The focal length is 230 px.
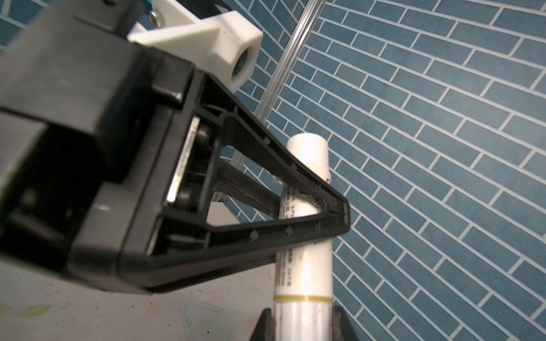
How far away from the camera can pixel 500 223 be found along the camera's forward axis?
0.397 m

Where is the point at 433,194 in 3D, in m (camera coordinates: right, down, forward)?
(0.350, 0.049, 0.475)

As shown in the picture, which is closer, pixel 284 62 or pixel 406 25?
pixel 406 25

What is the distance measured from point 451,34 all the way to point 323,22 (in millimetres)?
355

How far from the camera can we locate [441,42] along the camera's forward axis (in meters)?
0.511

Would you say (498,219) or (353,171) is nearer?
(498,219)

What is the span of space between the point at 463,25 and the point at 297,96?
0.428m

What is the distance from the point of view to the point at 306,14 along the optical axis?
2.386 feet

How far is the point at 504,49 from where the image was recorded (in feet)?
1.430

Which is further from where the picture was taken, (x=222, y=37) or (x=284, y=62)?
(x=284, y=62)

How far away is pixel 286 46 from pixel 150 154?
2.549 ft

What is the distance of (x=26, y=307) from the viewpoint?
32.5 cm

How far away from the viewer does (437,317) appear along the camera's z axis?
435 millimetres

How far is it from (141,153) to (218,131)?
2.5 centimetres

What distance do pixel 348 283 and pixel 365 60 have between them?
547mm

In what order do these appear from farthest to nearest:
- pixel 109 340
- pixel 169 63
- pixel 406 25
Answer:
pixel 406 25
pixel 109 340
pixel 169 63

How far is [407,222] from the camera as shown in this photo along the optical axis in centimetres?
49.9

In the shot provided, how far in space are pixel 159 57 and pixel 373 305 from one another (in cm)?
61.3

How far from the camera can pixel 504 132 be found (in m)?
0.416

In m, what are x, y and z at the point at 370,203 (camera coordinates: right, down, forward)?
(0.244, 0.077, 0.558)

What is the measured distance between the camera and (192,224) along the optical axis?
0.065 metres

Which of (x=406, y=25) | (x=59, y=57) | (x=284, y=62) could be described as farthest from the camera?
(x=284, y=62)

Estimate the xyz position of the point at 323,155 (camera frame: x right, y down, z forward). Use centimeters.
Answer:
(2.6, -0.7, 11.6)
